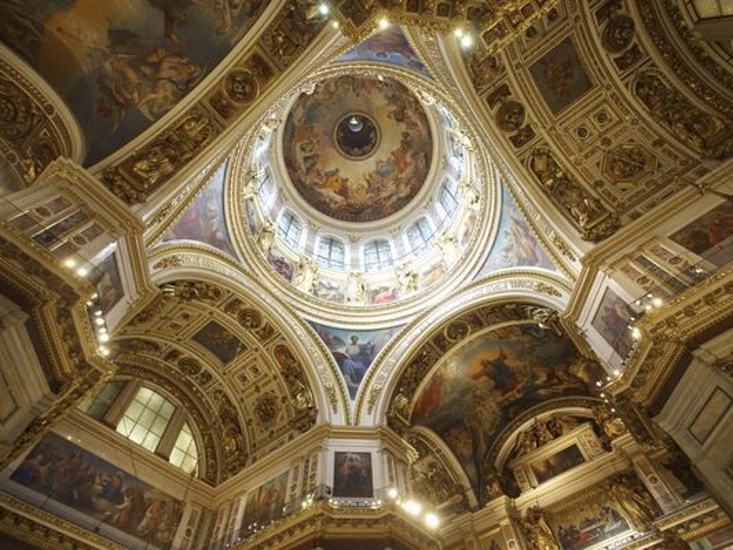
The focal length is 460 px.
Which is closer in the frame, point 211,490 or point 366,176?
point 211,490

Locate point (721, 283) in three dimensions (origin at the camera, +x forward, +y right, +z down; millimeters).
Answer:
(7742, 5994, 151)

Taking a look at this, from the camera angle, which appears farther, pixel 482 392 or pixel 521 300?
pixel 482 392

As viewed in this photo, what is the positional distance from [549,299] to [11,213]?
40.8 feet

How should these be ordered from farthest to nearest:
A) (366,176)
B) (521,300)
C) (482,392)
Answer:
(366,176) > (482,392) > (521,300)

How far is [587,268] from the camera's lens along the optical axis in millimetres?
10928

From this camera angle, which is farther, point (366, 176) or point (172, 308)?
point (366, 176)

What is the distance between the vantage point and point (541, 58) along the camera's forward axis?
444 inches

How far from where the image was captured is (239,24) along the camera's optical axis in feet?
31.9

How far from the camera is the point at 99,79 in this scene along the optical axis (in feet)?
30.9

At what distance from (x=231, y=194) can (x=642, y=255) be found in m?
11.8

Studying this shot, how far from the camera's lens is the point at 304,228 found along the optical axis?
20.4m

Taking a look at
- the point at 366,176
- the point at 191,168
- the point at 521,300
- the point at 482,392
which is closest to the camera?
the point at 191,168

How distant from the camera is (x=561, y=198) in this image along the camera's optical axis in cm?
1199

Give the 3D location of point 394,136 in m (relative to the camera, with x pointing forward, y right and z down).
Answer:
(21.72, 1.30, -6.51)

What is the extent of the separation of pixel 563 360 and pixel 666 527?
5699 millimetres

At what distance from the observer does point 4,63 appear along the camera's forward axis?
8.70m

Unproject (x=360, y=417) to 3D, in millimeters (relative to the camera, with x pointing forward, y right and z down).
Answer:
(14244, -164, 4394)

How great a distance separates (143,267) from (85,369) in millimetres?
2919

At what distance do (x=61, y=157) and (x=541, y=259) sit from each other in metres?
12.2

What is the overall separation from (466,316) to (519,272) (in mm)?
2319

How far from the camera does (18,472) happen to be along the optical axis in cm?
1088

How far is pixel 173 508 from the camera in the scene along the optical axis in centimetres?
1351
